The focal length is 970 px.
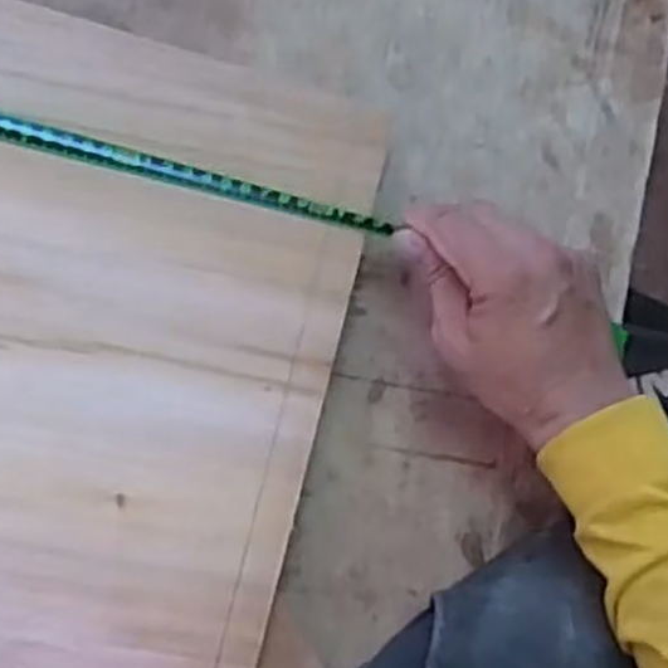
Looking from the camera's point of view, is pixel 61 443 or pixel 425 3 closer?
pixel 61 443

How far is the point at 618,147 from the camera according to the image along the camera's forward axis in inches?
21.97

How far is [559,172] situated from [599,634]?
0.813ft

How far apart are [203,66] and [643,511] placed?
29.5cm

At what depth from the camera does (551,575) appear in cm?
48.4

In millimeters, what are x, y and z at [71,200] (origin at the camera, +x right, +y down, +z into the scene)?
(-127, -64, 462)

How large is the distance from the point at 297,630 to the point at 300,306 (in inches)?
6.91

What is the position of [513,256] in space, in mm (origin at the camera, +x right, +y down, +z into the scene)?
(83, -36, 449)

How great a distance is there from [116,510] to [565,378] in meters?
0.227

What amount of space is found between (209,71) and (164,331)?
0.133m

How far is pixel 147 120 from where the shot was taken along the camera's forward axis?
47.1 cm

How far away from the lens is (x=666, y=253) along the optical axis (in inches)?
51.14

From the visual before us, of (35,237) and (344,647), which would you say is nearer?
(35,237)

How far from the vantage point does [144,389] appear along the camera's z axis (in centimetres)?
48.5

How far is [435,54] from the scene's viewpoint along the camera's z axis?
1.756 ft

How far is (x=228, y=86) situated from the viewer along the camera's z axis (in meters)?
0.483

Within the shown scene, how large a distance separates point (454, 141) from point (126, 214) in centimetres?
19.1

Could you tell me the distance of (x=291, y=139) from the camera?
48.8 cm

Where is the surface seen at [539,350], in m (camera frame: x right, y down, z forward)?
(0.094, 0.007, 0.451)

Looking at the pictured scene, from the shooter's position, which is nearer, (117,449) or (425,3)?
(117,449)

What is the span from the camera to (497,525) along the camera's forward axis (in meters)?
0.560
